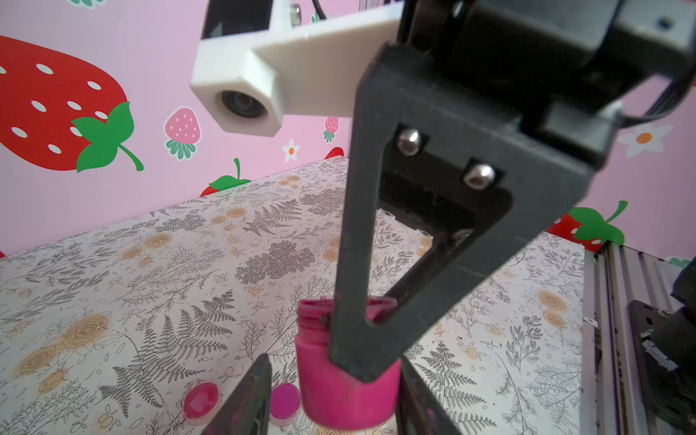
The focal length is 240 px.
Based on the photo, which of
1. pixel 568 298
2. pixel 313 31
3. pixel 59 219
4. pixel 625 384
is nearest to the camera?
pixel 313 31

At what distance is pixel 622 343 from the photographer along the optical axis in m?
0.341

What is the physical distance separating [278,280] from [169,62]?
445 millimetres

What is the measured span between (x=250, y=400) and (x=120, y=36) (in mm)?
583

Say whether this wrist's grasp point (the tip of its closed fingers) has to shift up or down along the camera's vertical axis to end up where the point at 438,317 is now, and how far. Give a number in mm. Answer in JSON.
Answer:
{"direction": "up", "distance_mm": 29}

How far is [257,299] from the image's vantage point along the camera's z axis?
0.343 m

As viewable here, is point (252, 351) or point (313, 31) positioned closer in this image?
point (313, 31)

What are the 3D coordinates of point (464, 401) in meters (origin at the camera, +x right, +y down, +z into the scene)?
(0.131, 0.172, 0.254)

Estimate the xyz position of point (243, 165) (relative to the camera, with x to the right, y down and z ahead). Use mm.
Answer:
(-263, -153, 662)

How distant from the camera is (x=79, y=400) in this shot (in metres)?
0.238

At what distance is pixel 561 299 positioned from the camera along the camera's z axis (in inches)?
15.61

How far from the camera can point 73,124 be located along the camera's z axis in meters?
0.403

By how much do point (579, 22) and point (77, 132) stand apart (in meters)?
0.619

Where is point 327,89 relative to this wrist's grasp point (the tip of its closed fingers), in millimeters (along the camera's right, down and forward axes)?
(-5, -101, 1)

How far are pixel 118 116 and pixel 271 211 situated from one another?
0.311m

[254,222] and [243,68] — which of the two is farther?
[254,222]

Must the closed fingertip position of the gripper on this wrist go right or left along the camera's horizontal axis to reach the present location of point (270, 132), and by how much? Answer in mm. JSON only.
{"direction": "left", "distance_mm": 30}

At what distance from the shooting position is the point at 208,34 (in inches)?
3.41

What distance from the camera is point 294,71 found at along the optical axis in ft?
0.298

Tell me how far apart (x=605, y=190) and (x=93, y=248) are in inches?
39.43

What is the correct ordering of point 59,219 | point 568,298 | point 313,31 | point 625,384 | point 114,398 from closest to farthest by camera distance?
1. point 313,31
2. point 114,398
3. point 625,384
4. point 568,298
5. point 59,219

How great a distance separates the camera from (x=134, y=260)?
389 mm

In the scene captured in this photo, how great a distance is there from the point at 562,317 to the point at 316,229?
0.418 m

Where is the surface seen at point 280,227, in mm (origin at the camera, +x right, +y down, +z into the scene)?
(-119, 4, 483)

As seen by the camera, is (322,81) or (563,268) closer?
(322,81)

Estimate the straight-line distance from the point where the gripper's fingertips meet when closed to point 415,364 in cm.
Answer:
22.7

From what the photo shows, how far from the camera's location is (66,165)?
41.4 cm
